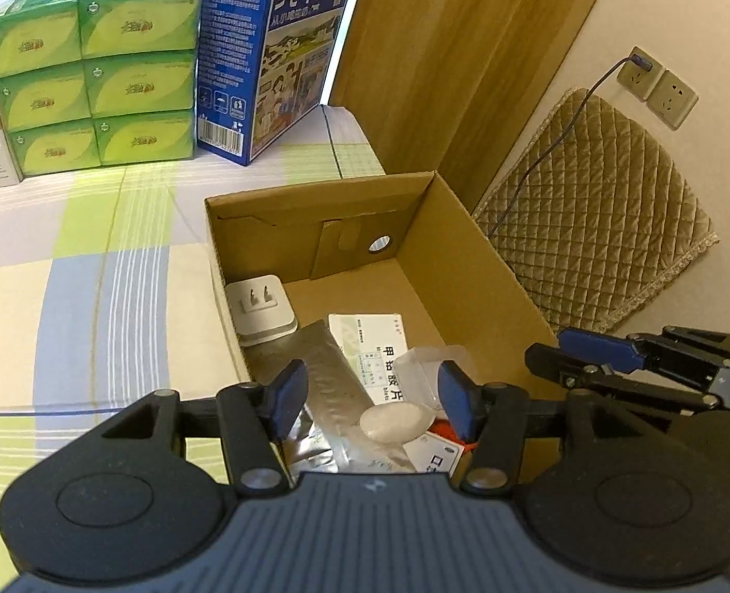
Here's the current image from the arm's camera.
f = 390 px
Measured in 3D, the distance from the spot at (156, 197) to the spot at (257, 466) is 44.1 centimetres.
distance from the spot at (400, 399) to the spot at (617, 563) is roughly 29.3 centimetres
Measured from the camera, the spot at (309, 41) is 43.5 centimetres away.
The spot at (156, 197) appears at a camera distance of 40.9 centimetres.
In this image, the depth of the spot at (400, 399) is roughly 32.5 centimetres.
